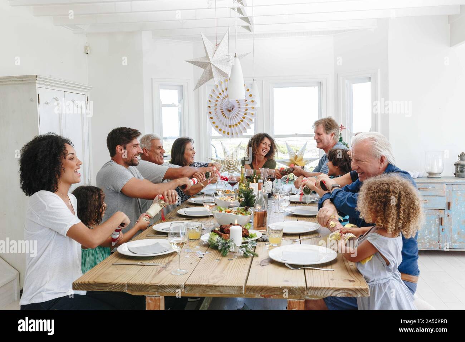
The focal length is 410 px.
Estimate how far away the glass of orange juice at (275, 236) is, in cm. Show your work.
Endpoints: (275, 225), (275, 246)
Real size ≈ 10.4 cm
Size in the image = 246 - 225 = 21 px
Depth = focal length * real size / size in the image = 410 * 10.4 / 21 = 203.0 cm
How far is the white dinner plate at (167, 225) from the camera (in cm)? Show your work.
Endpoints: (153, 225), (191, 221)
Real size ≈ 21.8 cm
Size in the image = sqrt((191 - 153)^2 + (225 - 221)^2) = 38 px
Depth = focal length * real size / size in the image = 410 * 21.8 / 38 = 235.2 cm
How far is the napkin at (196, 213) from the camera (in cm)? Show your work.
Endpoints: (184, 213), (208, 212)
Real size ≈ 16.2 cm
Size in the image = sqrt((208 - 184)^2 + (213 - 212)^2) = 24 px
Depth = focal length * real size / size in the image = 410 * 16.2 / 24 = 276.8 cm
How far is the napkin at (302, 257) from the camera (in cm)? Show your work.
Endpoints: (281, 257), (322, 257)
Real size ≈ 17.7 cm
Size in the image = 322 - 281 = 41 px
Depth = focal length * real size / size in the image = 410 * 17.7 / 41 = 177.0 cm
